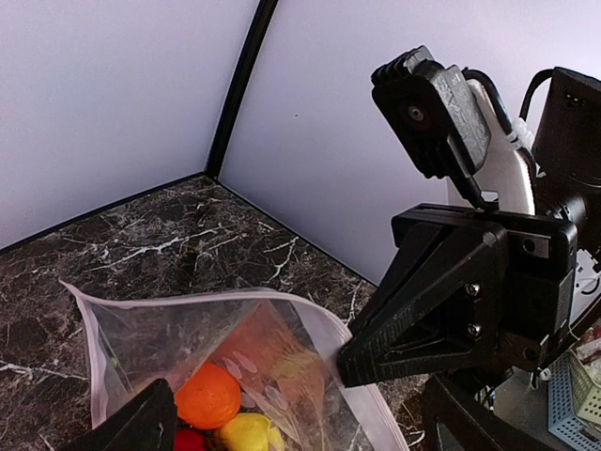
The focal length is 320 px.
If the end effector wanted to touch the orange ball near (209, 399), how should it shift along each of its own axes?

Left: 0.081 metres; down: 0.169 metres; forward: 0.115 metres.

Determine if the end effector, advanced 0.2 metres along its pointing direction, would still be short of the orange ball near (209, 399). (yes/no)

No.

